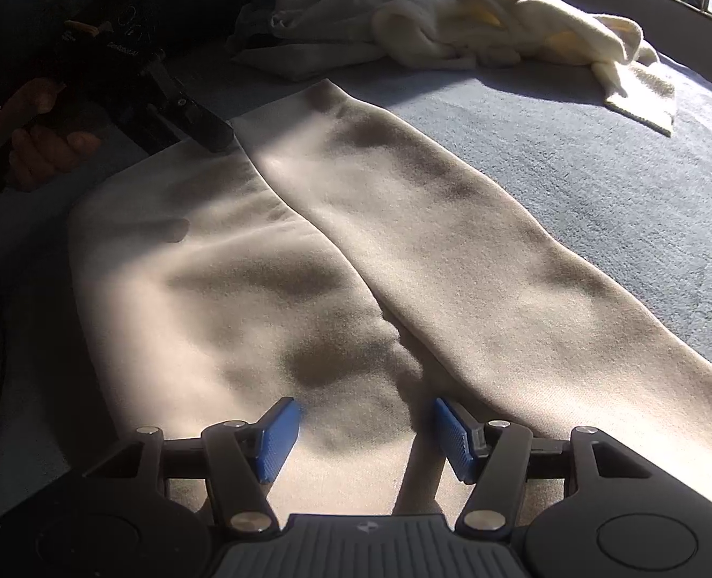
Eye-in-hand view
> distance the point at column 231, row 204 and the point at column 106, row 385
(Unit: mm) A rough figure will do.
128
> How far is the point at column 78, row 111 located from the point at column 583, row 129, in mm? A rough figure will do.
411
> is the camera less than 100 millimeters away from the point at column 160, row 345
No
> How distant is the point at column 160, row 345 from the point at column 563, row 420, in mm? A rough figure will do.
159
> From where this photo was taken, how far away is the point at column 78, row 111, in mm? A rough figure will do.
212
